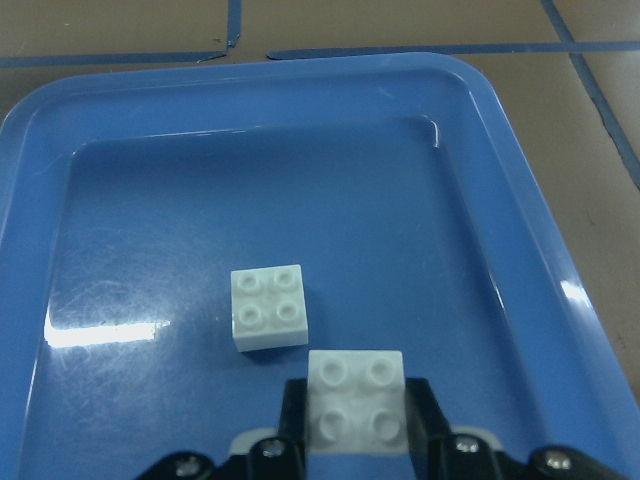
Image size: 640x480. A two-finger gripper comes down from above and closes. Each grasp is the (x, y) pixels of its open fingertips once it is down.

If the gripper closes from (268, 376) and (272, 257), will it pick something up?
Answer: Yes

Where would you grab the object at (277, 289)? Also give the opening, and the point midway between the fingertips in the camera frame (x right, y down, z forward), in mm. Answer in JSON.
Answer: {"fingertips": [[212, 317], [329, 307]], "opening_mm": 55, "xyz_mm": [-24, 34, 218]}

